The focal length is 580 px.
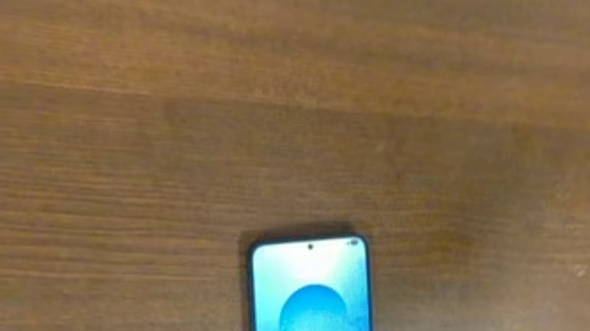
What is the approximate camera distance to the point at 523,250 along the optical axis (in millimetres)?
412

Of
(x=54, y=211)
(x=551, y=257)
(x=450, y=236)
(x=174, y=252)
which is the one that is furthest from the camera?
(x=551, y=257)

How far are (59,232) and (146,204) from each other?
4.9 centimetres

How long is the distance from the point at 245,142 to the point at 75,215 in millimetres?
105

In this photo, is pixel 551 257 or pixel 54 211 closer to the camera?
pixel 54 211

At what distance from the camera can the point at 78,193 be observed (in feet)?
1.019

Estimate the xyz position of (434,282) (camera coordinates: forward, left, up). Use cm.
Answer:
(38.6, -9.2, -7.7)

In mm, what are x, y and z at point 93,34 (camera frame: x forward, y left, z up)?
(316, 113, 73)

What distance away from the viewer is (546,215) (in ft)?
1.376

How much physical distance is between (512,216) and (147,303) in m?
0.254

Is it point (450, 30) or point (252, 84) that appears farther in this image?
point (450, 30)

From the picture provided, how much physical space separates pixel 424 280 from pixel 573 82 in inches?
7.42

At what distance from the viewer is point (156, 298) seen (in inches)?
12.72

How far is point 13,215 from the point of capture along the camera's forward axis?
29.8cm

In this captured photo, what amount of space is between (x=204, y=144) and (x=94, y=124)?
63mm

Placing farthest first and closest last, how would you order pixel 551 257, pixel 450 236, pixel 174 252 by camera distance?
pixel 551 257 → pixel 450 236 → pixel 174 252

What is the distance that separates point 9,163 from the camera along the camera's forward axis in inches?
11.77

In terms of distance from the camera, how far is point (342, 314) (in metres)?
0.351

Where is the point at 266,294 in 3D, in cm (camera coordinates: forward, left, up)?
(33.5, 1.7, -7.5)

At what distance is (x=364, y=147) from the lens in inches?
14.62

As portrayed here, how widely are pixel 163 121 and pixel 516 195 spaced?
249 mm

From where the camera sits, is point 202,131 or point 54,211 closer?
point 54,211

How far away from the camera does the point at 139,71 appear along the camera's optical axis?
324 millimetres
